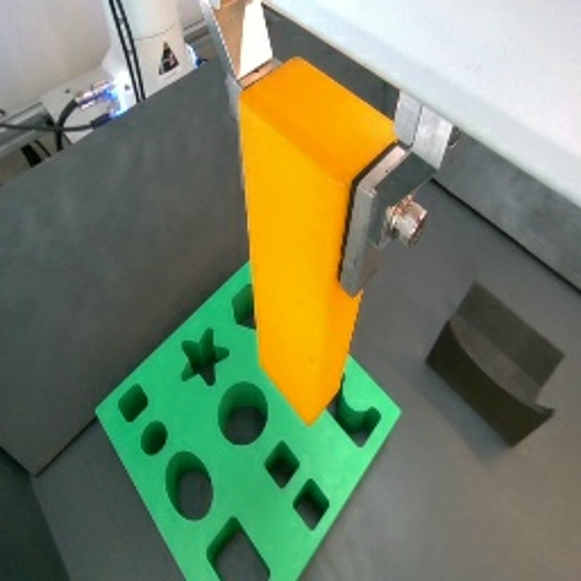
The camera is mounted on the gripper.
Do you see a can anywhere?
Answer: no
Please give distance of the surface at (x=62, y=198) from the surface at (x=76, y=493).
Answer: roughly 24.1 cm
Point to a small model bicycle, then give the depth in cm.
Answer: not in the image
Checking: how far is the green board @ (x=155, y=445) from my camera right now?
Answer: roughly 38.9 cm
